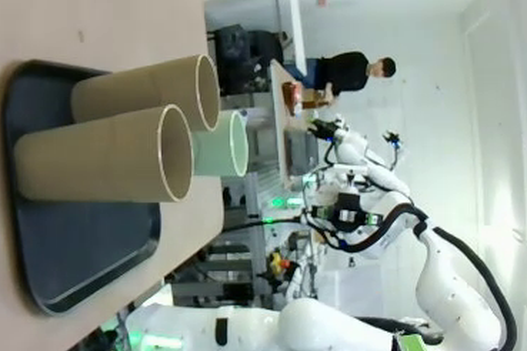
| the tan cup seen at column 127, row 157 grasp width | 7.2 centimeters |
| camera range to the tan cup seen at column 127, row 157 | 42.6 centimeters |
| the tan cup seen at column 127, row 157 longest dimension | 17.0 centimeters |
